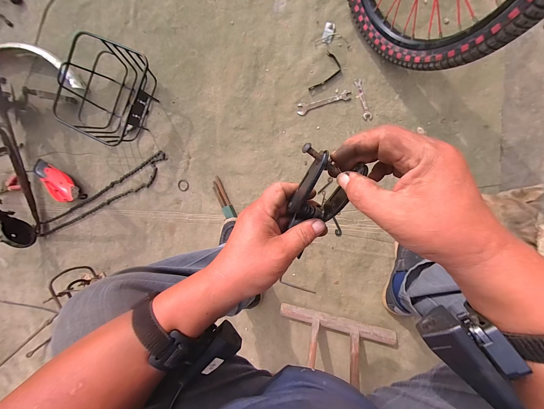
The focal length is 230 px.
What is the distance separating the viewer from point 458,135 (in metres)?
0.608

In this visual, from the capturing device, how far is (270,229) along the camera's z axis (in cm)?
23.2

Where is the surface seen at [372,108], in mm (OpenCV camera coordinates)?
(277, -264, 635)

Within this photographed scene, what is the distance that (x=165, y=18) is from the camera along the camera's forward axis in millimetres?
693

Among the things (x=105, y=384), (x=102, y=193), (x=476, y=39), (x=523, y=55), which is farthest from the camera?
(x=102, y=193)

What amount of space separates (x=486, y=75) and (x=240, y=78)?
2.128ft

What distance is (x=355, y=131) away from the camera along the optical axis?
2.106 ft

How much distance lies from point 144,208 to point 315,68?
671 mm

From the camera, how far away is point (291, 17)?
0.649 meters

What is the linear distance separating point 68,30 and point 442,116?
3.649 feet

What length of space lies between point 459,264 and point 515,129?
2.226ft

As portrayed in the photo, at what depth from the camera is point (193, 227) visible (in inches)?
28.95

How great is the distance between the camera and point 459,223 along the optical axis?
155 mm

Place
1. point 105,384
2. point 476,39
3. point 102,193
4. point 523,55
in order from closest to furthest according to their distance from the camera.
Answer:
point 105,384 < point 476,39 < point 523,55 < point 102,193

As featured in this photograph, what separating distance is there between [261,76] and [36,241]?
94.0cm

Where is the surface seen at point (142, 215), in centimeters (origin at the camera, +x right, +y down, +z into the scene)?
(-42.5, 3.7, 76.0)

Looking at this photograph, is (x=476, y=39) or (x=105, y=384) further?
(x=476, y=39)

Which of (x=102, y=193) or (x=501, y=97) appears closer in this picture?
(x=501, y=97)

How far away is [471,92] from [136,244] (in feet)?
3.511

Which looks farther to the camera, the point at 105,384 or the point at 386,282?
the point at 386,282

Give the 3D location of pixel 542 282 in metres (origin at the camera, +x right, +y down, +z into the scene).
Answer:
(0.172, 0.049, 0.147)

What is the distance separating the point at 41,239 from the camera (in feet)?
2.644

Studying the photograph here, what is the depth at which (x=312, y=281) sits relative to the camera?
2.243 ft
